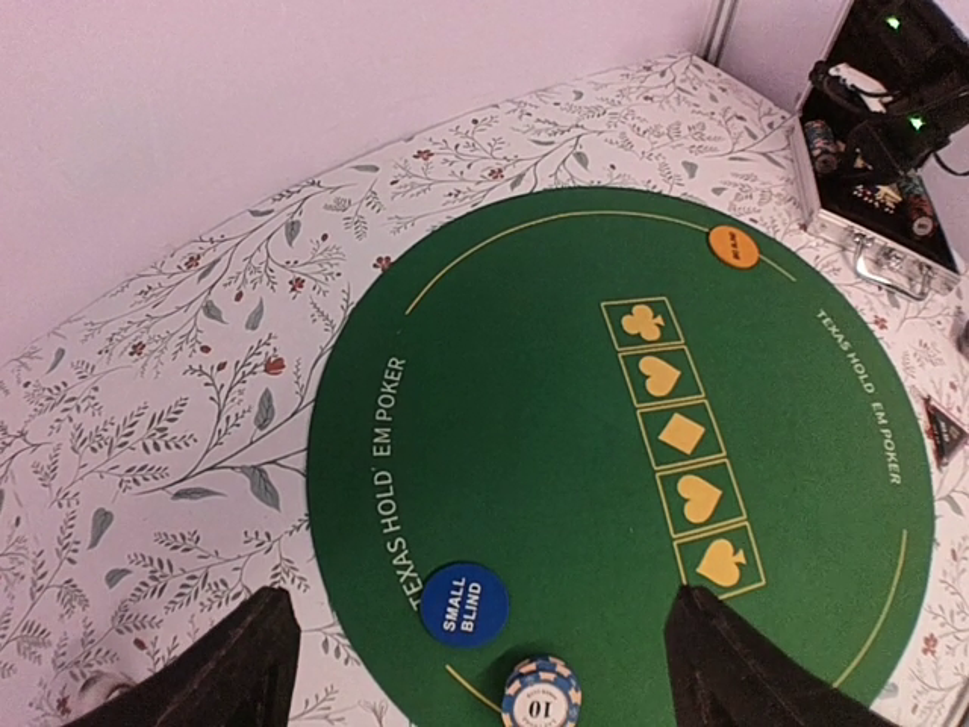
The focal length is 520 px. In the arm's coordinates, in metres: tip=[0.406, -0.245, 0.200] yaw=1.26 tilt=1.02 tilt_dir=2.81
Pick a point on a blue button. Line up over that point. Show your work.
Blue button: at (462, 599)
Spot straight below the gripper: (468, 640)
Error right in the image ≈ -0.004 m
Error up in the image ≈ 0.024 m
Image right, in the arm's axes = (cos(yaw), sin(yaw)) = (cos(1.26), sin(1.26)) = (0.306, 0.952)
Image up, in the arm's axes = (-sin(yaw), cos(yaw)) = (-0.952, 0.306)
Move = error right × image right + error up × image up = -0.004 × (0.306, 0.952) + 0.024 × (-0.952, 0.306) = (-0.024, 0.004) m
Target = tip + move = (0.406, -0.245) + (-0.024, 0.004) = (0.382, -0.241) m
Distance to move = √((-0.024)² + 0.004²) = 0.024 m
Lined up before moving (within 0.02 m)? 0.024 ≥ 0.02, so no
